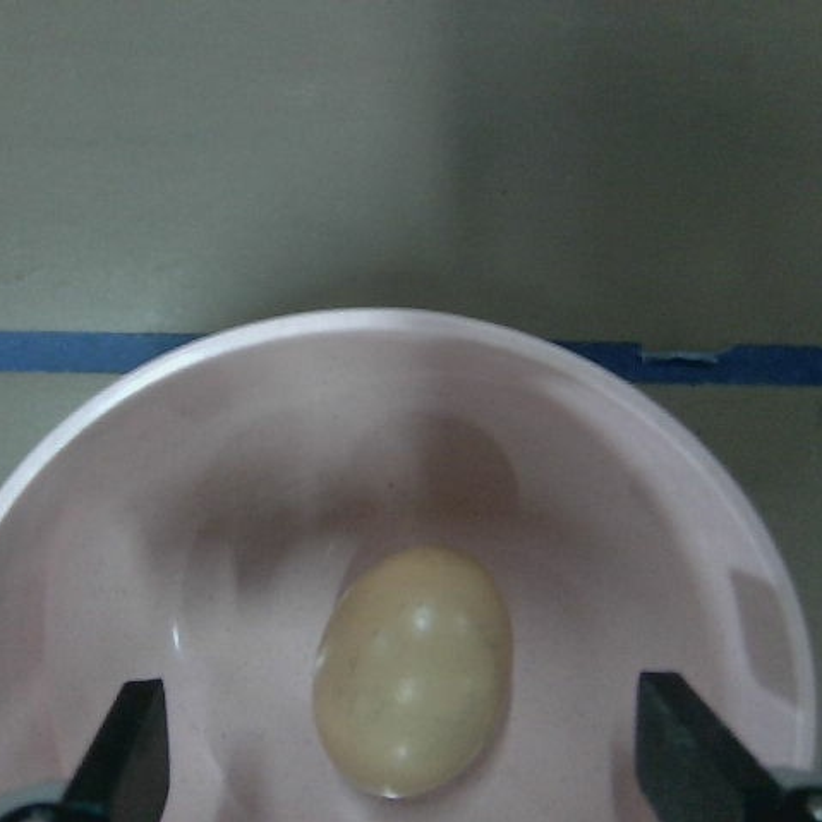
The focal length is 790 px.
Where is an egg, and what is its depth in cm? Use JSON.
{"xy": [416, 651], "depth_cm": 16.6}
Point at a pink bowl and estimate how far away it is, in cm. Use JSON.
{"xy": [182, 532], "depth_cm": 18.6}
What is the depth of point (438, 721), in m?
0.17
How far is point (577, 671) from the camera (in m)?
0.18
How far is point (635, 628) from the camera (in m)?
0.17
